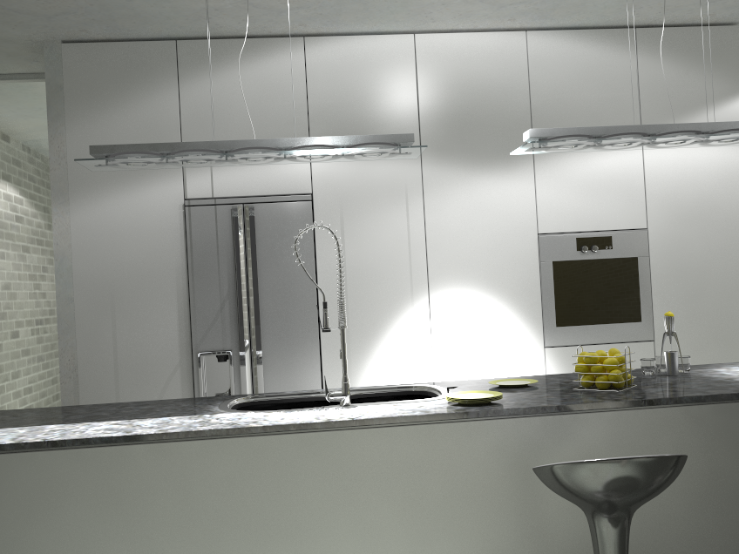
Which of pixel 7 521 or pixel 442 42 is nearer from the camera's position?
pixel 7 521

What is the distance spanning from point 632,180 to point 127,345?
3.23m

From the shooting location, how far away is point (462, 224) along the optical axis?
4.73 metres

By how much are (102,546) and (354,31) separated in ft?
10.7

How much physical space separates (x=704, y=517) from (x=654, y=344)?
2099 millimetres

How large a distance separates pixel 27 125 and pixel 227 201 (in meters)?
1.65

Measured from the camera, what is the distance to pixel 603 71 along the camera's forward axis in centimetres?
483

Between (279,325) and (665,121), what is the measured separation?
2716mm

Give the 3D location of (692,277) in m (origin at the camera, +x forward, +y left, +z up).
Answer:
(4.86, -2.02, 0.00)

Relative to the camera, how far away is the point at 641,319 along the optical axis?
15.8 ft

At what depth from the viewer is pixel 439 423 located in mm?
2771

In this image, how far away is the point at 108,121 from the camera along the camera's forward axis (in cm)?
454

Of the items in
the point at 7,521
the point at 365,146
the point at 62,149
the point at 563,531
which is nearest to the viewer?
the point at 7,521

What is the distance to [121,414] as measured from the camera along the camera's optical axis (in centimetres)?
317

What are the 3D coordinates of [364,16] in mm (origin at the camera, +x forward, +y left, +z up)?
(4427, 28, 1494)

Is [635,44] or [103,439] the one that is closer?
[103,439]

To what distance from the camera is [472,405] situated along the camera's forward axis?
2.91 m

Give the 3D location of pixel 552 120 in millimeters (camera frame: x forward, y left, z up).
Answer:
(4795, -1129, 967)

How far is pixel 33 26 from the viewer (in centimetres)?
428

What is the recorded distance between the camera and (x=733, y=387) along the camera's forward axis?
3.02 metres

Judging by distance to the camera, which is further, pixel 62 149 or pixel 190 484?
pixel 62 149

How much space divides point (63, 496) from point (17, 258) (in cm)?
291

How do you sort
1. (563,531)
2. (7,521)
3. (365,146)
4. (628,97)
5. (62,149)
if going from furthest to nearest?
(628,97) → (62,149) → (365,146) → (563,531) → (7,521)
